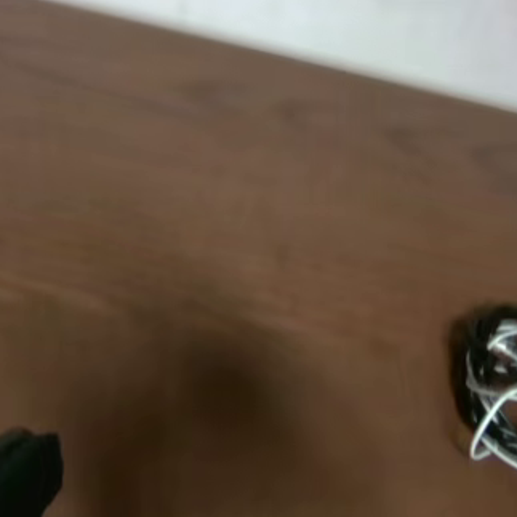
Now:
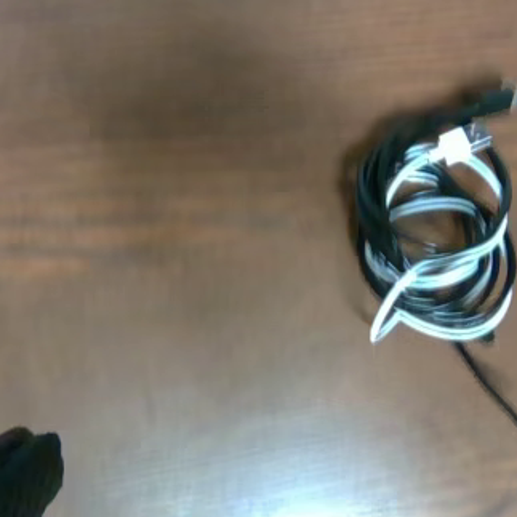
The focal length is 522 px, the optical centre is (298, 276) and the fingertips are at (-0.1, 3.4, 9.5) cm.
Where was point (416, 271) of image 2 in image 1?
[512, 401]
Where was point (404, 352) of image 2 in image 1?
[495, 480]
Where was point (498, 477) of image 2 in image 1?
out of view
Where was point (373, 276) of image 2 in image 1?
[471, 400]
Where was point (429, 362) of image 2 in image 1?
[515, 490]
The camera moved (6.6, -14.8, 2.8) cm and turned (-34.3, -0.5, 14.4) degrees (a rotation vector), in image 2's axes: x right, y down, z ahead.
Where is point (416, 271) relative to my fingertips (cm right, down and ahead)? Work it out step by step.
Same point in image 1: (512, 401)
Lens distortion: small
Without the rotation = (512, 401) rotated by (34.3, 0.5, -14.4) degrees = (517, 15)
Disparity in y = 15 - 271 = -256 px
Pixels from centre = 15 - 276 = -261 px
Depth = (focal length * move down - pixels from centre * move ahead) / disparity = (522 * (-14.8) - (-261) * 2.8) / (-256) = (-7725.6 - (-730.8)) / (-256) = -6994.8 / (-256) = 27.3 cm
Right of the camera = (x - centre x) * depth / focal length = (416 - 298) * 27.3 / 522 = 6.2 cm
Down from the camera = (y - centre y) * depth / focal length = (271 - 276) * 27.3 / 522 = -0.3 cm
From the fingertips = (right, down, depth) - fingertips = (6.2, -0.3, 27.3) - (-0.1, 3.4, 9.5) = (6.3, -3.7, 17.8) cm
Would closing now pinch that exact spot? no
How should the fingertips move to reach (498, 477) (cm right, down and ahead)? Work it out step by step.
Same point in image 1: out of view, so can't triangulate
Estimated depth ≈ 30.3 cm
Right of the camera ≈ 11.7 cm
Down from the camera ≈ 11.8 cm
From the fingertips = (right, down, depth) - fingertips = (11.7, 11.8, 30.3) - (-0.1, 3.4, 9.5) = (11.8, 8.4, 20.8) cm
Would closing now pinch that exact spot? no
